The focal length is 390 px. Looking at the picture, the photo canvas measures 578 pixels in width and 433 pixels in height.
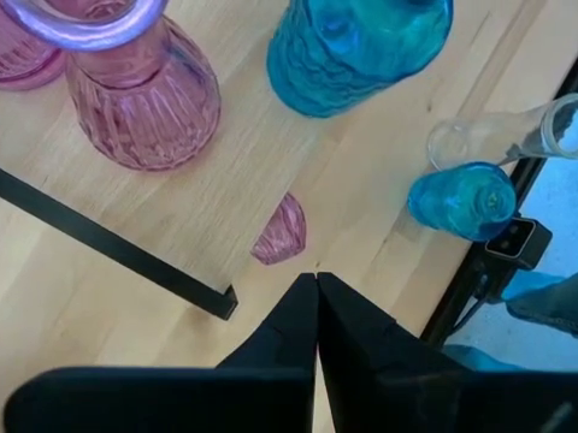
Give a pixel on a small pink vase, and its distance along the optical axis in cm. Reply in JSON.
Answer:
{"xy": [279, 232], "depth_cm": 32.9}

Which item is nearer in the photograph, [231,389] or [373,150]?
[231,389]

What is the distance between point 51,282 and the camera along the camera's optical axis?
335mm

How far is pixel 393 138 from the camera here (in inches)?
15.87

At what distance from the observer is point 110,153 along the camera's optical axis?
0.181 metres

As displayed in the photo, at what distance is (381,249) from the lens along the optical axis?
0.408 m

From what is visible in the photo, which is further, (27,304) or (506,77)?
(506,77)

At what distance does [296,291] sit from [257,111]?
0.155 m

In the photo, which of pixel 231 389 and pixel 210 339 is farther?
pixel 210 339

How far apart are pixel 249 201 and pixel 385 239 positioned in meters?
0.222

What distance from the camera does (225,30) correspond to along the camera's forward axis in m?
0.215

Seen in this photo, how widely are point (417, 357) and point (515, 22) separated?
1.614 feet

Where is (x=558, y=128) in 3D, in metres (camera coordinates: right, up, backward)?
(0.195, 0.064, -0.286)

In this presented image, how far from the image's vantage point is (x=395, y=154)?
1.329 feet

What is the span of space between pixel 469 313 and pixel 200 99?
0.378 m

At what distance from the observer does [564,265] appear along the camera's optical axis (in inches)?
58.16

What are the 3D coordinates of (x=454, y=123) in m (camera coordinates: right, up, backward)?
(0.176, 0.099, -0.419)

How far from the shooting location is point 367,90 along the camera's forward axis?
165 millimetres
